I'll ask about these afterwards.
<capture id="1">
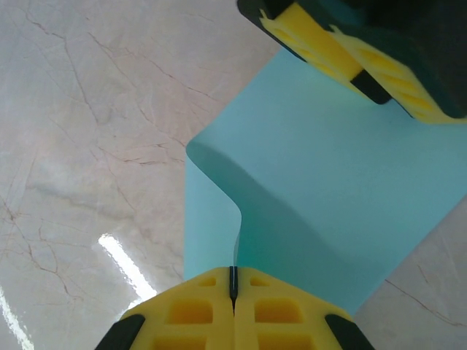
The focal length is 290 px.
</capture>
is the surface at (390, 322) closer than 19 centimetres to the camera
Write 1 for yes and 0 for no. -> 1
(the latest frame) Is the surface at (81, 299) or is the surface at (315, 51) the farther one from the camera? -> Farther: the surface at (81, 299)
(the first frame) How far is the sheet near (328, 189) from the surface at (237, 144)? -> That's roughly 4.4 centimetres.
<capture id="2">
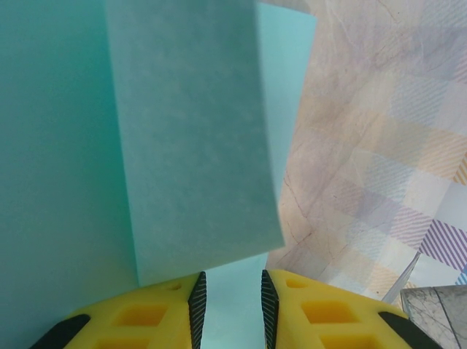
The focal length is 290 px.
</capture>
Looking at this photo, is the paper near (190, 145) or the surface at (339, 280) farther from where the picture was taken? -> The surface at (339, 280) is the farther one.
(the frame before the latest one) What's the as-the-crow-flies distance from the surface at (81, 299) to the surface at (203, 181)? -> Straight line: 7.9 centimetres.
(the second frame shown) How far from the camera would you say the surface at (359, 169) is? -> It's 15.5 centimetres away.
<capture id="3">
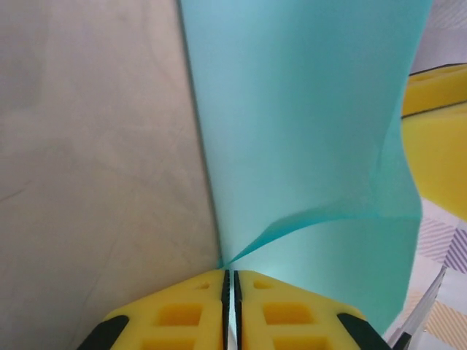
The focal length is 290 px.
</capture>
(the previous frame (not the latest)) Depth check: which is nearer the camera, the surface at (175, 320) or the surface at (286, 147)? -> That would be the surface at (175, 320).
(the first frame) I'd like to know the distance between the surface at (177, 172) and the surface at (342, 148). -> Around 7.3 centimetres, point to point.
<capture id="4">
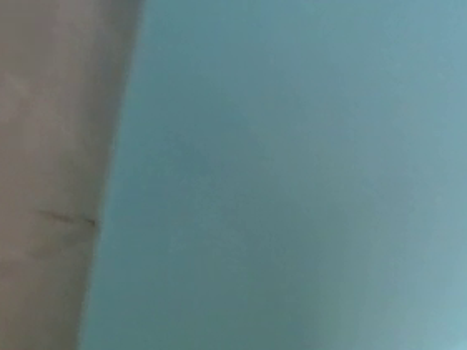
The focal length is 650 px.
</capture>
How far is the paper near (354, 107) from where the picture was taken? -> That's 9.2 centimetres.
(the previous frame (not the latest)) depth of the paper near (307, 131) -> Looks like 8.6 centimetres.
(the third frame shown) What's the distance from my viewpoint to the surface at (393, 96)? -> Depth: 9.8 centimetres.
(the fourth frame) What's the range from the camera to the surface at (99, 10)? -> Roughly 7.5 centimetres.
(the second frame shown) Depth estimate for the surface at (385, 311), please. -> It's roughly 6.2 centimetres from the lens.
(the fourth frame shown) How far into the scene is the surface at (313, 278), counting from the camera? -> Approximately 9.7 centimetres.
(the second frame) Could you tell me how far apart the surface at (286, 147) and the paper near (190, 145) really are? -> It comes to 4.1 centimetres.
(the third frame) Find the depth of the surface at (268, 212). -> Maybe 9.0 centimetres.
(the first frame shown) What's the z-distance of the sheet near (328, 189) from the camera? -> Around 11.7 centimetres.
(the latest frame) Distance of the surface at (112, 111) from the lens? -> Looks like 7.8 centimetres.
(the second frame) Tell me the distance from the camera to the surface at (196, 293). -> Close to 7.8 centimetres.
